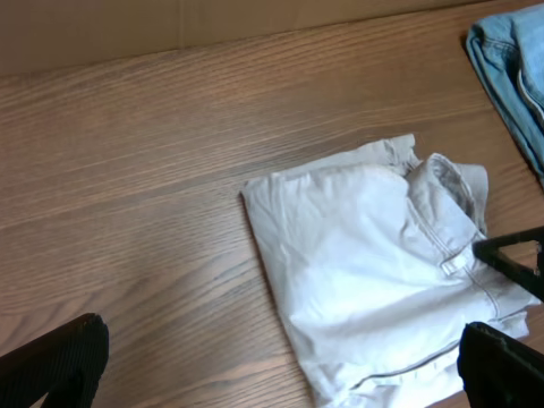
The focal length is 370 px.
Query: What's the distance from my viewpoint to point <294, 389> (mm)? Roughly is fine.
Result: 400
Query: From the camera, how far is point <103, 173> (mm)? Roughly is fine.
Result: 412
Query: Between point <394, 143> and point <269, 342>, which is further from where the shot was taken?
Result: point <394, 143>
